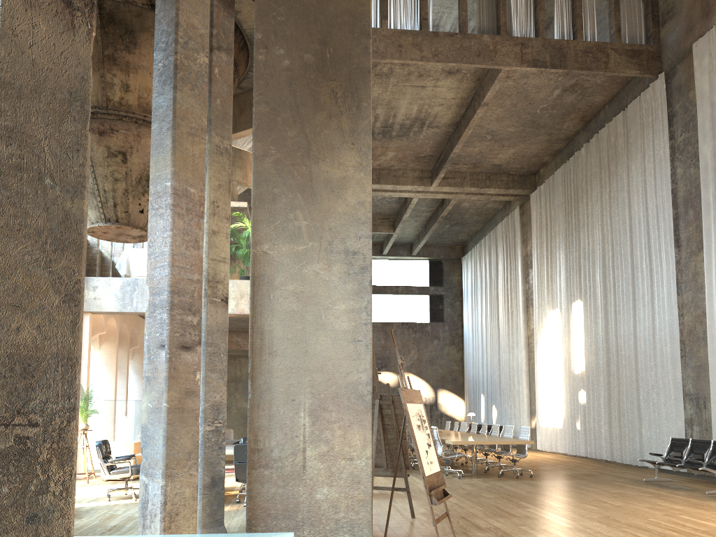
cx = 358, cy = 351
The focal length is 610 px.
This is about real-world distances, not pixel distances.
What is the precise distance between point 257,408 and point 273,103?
9.16ft

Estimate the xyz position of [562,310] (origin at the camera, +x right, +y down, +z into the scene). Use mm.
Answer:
(6116, -1241, 18375)

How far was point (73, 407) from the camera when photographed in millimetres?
1963

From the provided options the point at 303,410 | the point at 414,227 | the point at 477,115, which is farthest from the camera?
the point at 414,227

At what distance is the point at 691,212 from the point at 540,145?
706 cm

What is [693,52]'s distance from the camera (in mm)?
12341

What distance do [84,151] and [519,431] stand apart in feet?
69.1

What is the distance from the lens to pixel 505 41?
13407 millimetres

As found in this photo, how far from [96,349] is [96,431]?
6.20ft

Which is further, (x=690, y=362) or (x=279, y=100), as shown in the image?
(x=690, y=362)

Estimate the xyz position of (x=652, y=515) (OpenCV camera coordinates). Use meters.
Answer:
(3.76, 2.10, 7.85)

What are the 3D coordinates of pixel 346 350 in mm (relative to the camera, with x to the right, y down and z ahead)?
(-103, -8, 5495)

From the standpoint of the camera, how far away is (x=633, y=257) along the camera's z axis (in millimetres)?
14548

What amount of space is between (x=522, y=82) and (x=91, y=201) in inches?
451

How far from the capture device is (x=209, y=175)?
6628 millimetres

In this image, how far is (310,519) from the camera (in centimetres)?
532

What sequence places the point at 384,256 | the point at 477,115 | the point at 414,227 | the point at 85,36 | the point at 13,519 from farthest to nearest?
the point at 384,256
the point at 414,227
the point at 477,115
the point at 85,36
the point at 13,519

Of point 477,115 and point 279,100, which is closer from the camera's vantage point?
point 279,100

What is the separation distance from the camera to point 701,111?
12100 mm

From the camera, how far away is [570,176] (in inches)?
705

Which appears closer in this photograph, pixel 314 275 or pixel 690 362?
pixel 314 275

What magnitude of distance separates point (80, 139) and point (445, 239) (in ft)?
90.8

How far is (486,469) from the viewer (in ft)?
43.7
